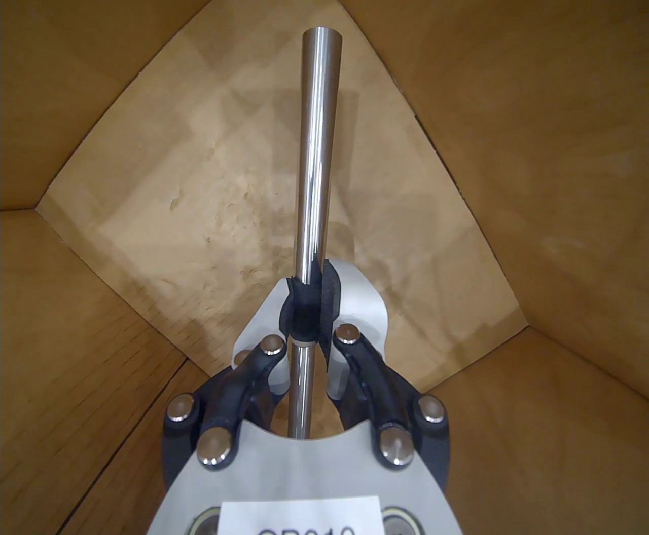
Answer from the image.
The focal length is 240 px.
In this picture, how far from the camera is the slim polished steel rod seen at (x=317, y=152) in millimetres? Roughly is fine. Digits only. 93
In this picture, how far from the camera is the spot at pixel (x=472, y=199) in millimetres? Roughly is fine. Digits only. 146
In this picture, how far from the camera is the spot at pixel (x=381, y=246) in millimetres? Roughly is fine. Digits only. 164
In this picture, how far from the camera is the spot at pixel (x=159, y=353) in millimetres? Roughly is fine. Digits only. 173
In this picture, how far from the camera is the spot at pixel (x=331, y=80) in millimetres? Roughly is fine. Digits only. 85
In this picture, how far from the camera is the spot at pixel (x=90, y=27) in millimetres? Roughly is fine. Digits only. 86
